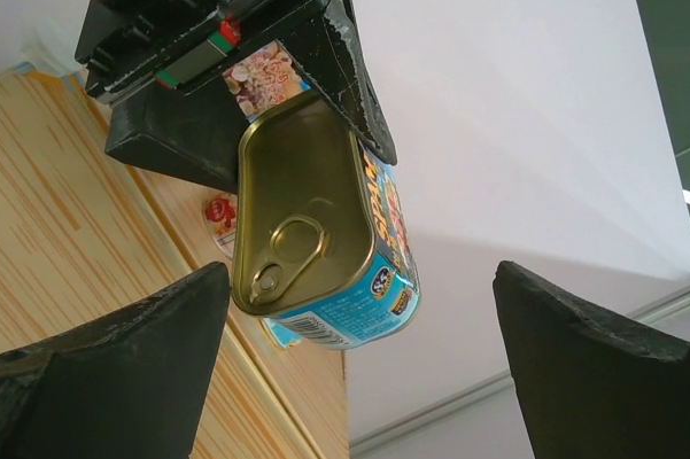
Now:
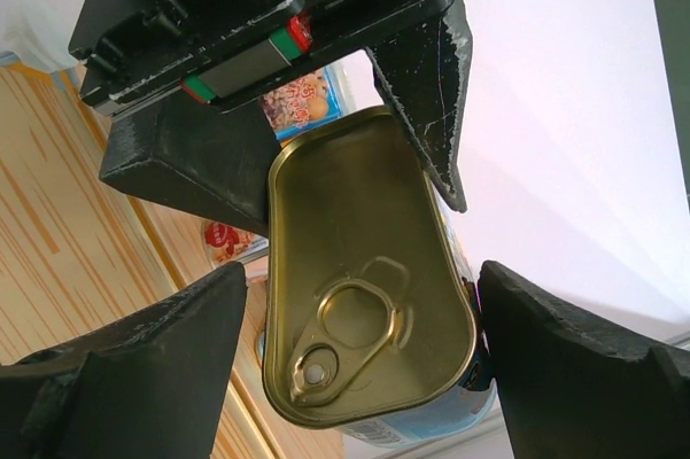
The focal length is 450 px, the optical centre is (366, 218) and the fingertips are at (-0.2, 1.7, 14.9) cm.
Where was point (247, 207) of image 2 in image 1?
[220, 170]
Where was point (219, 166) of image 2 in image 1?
[195, 139]
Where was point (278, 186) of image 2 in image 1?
[247, 154]
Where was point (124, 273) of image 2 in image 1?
[137, 245]
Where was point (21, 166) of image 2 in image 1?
[42, 157]
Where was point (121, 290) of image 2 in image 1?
[135, 260]
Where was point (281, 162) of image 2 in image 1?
[249, 136]
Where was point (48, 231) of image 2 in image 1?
[69, 210]
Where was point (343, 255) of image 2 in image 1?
[291, 200]
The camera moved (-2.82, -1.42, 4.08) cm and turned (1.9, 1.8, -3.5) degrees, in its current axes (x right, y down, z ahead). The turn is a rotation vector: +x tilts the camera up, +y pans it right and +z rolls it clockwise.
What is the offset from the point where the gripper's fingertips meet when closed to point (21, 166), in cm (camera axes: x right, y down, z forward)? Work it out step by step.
In image 1: (42, 157)
Lens distortion: small, but the shift is too small to rely on once the turn is undone
Depth ≈ 23.8 cm
Right of the camera ≈ -18.5 cm
Down from the camera ≈ -2.8 cm
From the fingertips = (right, down, depth) - fingertips = (-18.5, -2.8, 23.8) - (-0.2, 1.7, 14.9) = (-18.3, -4.5, 8.9) cm
Is that point where the fingertips would close? no
